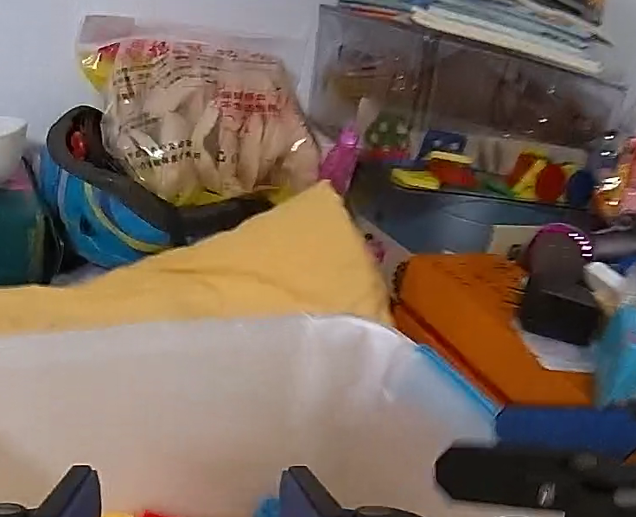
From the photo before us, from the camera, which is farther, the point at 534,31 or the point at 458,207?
the point at 458,207

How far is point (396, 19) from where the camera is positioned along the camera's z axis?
22.66 inches

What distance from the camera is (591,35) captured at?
0.59 meters

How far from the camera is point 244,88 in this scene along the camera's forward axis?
0.64m

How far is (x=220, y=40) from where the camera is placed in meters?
0.74

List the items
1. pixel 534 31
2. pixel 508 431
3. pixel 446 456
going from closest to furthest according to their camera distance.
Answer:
pixel 446 456, pixel 508 431, pixel 534 31

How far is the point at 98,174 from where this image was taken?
57.4cm

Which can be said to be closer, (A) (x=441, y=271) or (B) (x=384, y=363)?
(B) (x=384, y=363)

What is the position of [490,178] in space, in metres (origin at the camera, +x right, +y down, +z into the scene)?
(0.190, -0.089, 0.687)

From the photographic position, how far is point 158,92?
637 millimetres

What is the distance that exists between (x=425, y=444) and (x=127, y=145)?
412 mm

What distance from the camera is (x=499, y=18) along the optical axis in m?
0.56

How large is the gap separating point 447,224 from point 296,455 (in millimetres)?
363

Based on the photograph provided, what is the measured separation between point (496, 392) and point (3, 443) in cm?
39.1

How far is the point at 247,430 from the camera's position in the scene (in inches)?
14.37

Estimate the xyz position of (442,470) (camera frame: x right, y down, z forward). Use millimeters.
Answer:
(38, 61, 181)

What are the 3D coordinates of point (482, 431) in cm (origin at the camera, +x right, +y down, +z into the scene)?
(8.3, 8.1, 30.0)

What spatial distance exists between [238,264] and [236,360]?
23.7cm

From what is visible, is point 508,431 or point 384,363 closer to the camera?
point 508,431

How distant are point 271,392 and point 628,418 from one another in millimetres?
214

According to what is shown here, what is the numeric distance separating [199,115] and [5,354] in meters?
0.39

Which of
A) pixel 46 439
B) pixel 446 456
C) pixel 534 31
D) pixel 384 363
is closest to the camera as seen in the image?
pixel 446 456

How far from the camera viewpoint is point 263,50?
784 mm
